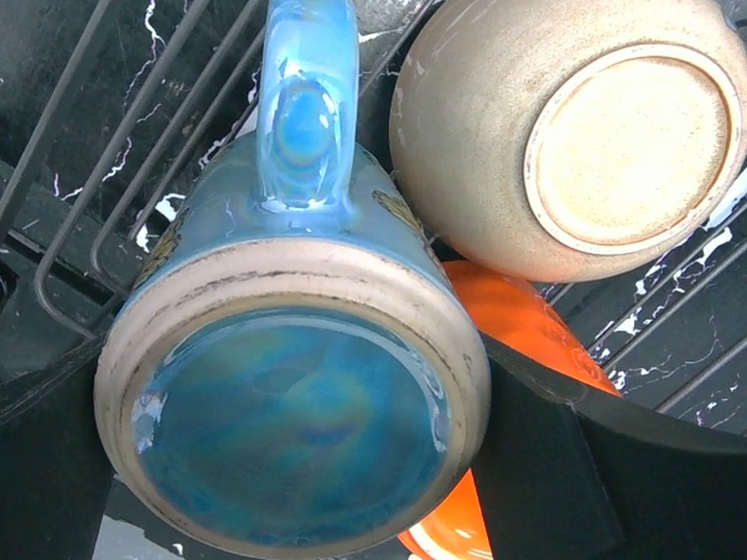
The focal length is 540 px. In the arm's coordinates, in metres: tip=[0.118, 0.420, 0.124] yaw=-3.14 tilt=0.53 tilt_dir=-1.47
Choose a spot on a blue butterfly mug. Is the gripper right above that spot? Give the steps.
Blue butterfly mug: pixel (291, 392)
Going straight down, the gripper lands at: (295, 336)
Gap right in the image ≈ 0.002 m
Gap up in the image ≈ 0.011 m (measured in the arm's xy plane; from this camera angle, the point appears below the landing spot)
Image right, in the arm's axes = (cos(yaw), sin(yaw)) = (cos(-3.14), sin(-3.14)) = (-1.000, -0.002)
Image up, in the arm's axes = (-sin(yaw), cos(yaw)) = (0.002, -1.000)
Move = gap right × image right + gap up × image up = 0.002 × (-1.000, -0.002) + 0.011 × (0.002, -1.000) = (-0.002, -0.011) m
Target = tip + move = (0.118, 0.420) + (-0.002, -0.011) = (0.116, 0.409) m
Distance to move = √((-0.002)² + (-0.011)²) = 0.011 m
Lined up (within 0.02 m)? 0.011 < 0.02, so yes
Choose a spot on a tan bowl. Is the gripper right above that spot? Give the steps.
Tan bowl: pixel (576, 96)
Going straight down, the gripper lands at: (295, 336)
Gap right in the image ≈ 0.073 m
Gap up in the image ≈ 0.064 m
Image right, in the arm's axes = (cos(yaw), sin(yaw)) = (cos(-3.14), sin(-3.14)) = (-1.000, -0.002)
Image up, in the arm's axes = (-sin(yaw), cos(yaw)) = (0.002, -1.000)
Move = gap right × image right + gap up × image up = 0.073 × (-1.000, -0.002) + 0.064 × (0.002, -1.000) = (-0.073, -0.064) m
Target = tip + move = (0.118, 0.420) + (-0.073, -0.064) = (0.045, 0.356) m
Distance to move = √((-0.073)² + (-0.064)²) = 0.097 m
Lined up (within 0.02 m)? 0.097 ≥ 0.02, so no
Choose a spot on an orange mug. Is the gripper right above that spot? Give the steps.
Orange mug: pixel (511, 312)
Going straight down, the gripper lands at: (295, 336)
Gap right in the image ≈ 0.071 m
Gap up in the image ≈ -0.006 m (measured in the arm's xy plane; from this camera angle, the point appears above the landing spot)
Image right, in the arm's axes = (cos(yaw), sin(yaw)) = (cos(-3.14), sin(-3.14)) = (-1.000, -0.002)
Image up, in the arm's axes = (-sin(yaw), cos(yaw)) = (0.002, -1.000)
Move = gap right × image right + gap up × image up = 0.071 × (-1.000, -0.002) + (-0.006) × (0.002, -1.000) = (-0.071, 0.006) m
Target = tip + move = (0.118, 0.420) + (-0.071, 0.006) = (0.047, 0.426) m
Distance to move = √((-0.071)² + 0.006²) = 0.071 m
Lined up (within 0.02 m)? 0.071 ≥ 0.02, so no
